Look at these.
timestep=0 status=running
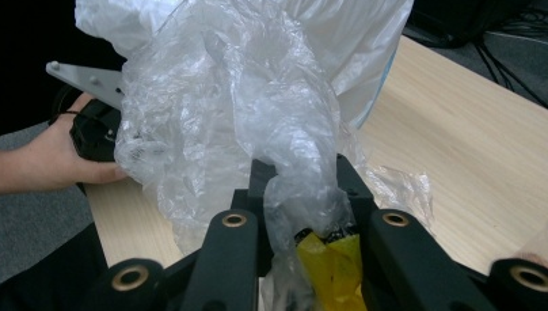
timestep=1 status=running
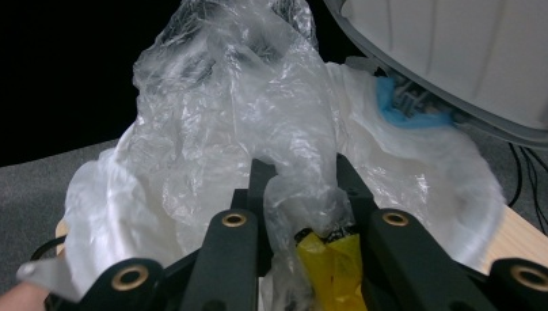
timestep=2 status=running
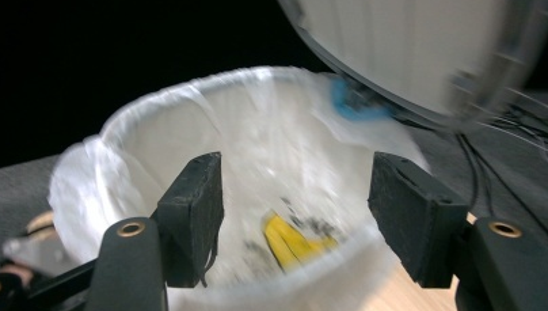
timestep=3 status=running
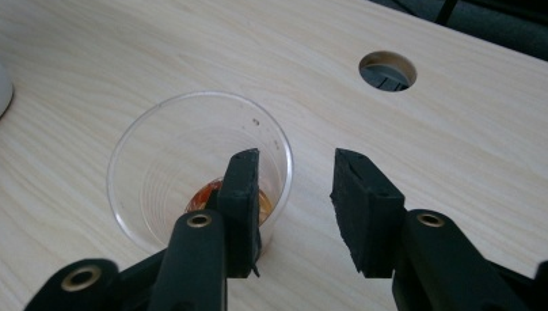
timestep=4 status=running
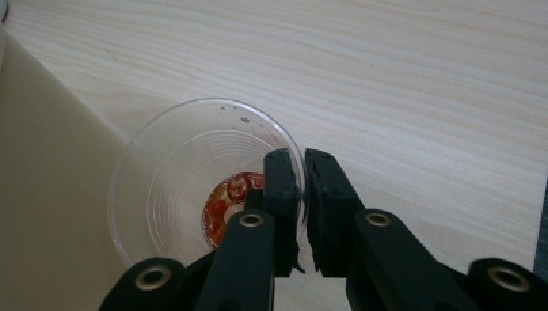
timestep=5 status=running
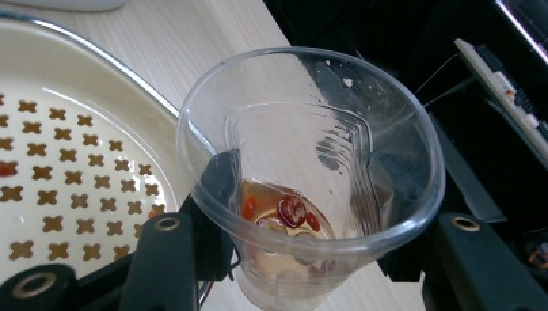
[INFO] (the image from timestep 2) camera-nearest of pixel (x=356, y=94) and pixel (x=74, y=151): pixel (x=74, y=151)
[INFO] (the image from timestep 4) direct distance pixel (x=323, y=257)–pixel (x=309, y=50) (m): 0.192
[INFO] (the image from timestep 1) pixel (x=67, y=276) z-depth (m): 0.201
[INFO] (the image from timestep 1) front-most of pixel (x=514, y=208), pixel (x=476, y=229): pixel (x=476, y=229)
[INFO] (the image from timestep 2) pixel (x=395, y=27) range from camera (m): 0.184
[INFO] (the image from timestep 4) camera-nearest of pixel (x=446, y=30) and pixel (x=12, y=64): pixel (x=12, y=64)
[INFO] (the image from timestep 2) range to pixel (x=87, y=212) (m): 0.160
